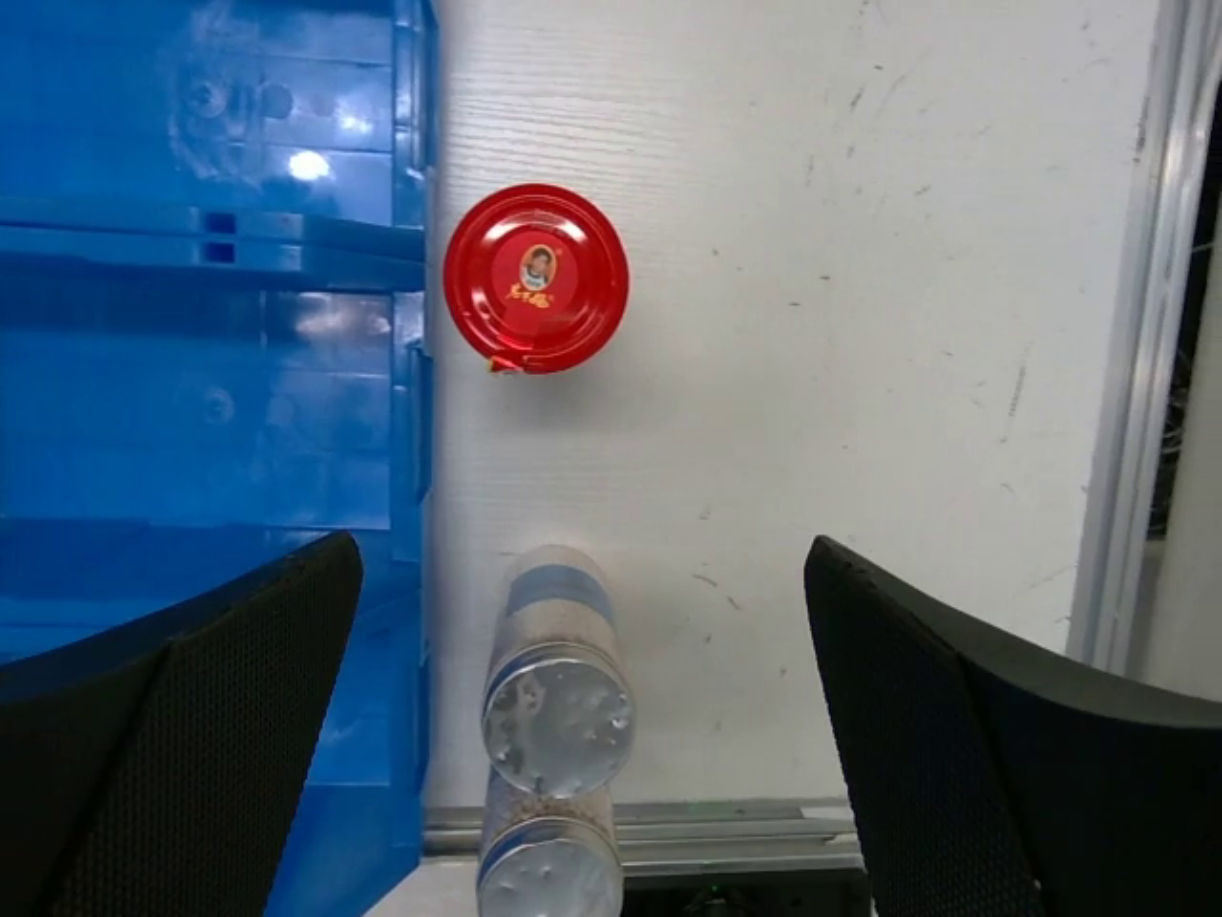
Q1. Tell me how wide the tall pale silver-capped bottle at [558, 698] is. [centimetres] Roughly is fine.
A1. Maybe 5 centimetres.

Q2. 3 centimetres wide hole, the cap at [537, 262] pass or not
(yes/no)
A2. No

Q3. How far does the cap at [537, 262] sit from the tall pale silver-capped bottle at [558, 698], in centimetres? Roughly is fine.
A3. Looks like 16 centimetres.

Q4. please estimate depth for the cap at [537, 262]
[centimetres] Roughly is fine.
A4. Estimated at 26 centimetres.

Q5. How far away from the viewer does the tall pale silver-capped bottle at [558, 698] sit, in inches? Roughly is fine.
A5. I'd estimate 11 inches.

